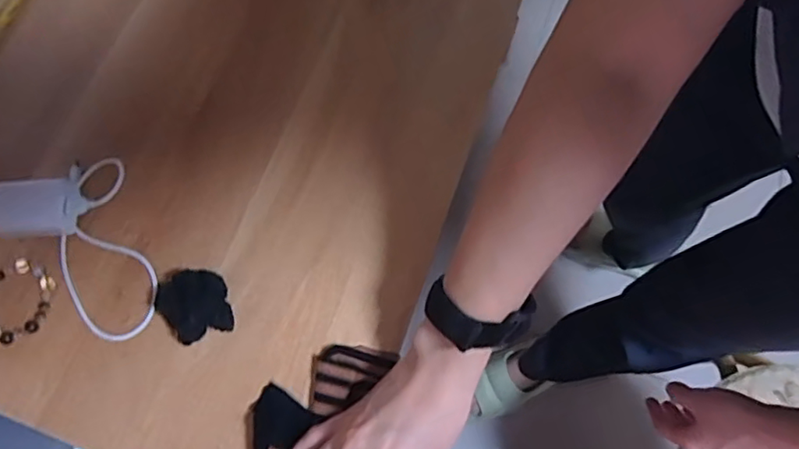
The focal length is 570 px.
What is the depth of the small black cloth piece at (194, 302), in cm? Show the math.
Endpoints: (153, 308), (232, 308)
Actual size ~ 6.1 cm
Apparent size = 232 - 153 = 79 px
Depth = focal length * actual size / apparent size = 570 * 6.1 / 79 = 44.0 cm
